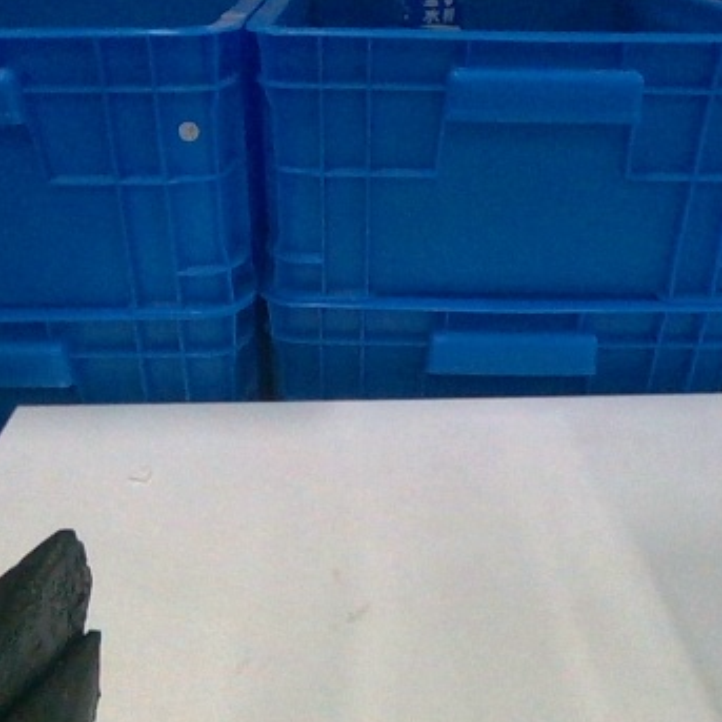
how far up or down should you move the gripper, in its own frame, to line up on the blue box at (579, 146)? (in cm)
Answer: Go 6.3 cm down.
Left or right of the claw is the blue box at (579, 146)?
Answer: The answer is right.
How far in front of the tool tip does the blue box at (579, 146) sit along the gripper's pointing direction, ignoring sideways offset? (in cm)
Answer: 40.0 cm forward.
